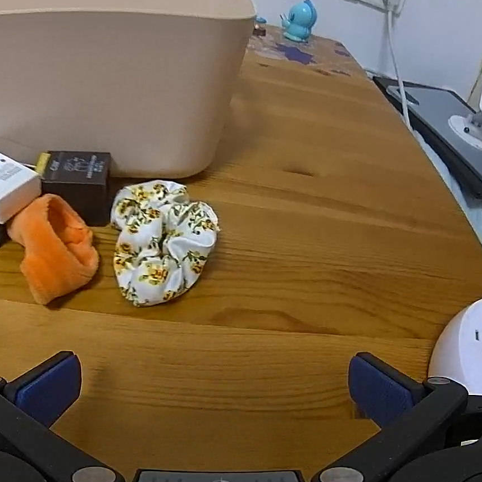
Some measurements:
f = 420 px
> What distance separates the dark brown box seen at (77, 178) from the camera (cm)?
21.6 cm
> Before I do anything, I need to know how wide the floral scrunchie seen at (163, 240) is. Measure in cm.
5.3 cm
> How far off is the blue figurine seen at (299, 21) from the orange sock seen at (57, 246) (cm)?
56.4 cm
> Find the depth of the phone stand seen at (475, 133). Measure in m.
0.572 m
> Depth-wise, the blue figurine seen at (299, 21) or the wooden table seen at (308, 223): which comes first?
the wooden table
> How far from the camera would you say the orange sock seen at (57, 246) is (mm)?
184 mm
